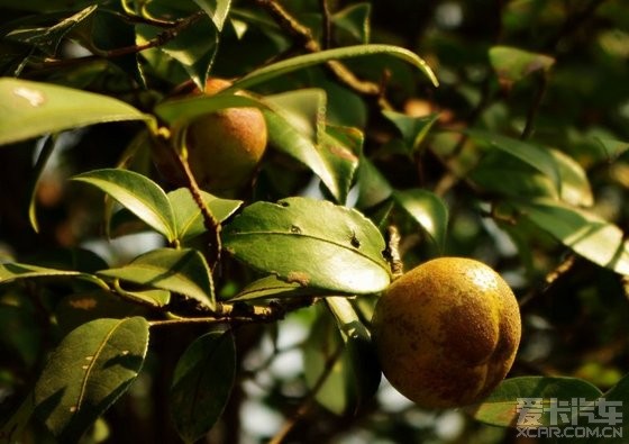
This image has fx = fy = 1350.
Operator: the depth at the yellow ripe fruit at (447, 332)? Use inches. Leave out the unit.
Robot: 12.9
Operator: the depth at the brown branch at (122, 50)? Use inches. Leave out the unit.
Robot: 13.8
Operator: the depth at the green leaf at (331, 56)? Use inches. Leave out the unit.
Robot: 11.8
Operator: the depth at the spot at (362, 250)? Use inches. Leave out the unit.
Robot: 13.4
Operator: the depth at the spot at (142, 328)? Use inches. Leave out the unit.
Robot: 13.1
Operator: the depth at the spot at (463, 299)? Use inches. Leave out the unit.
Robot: 13.0
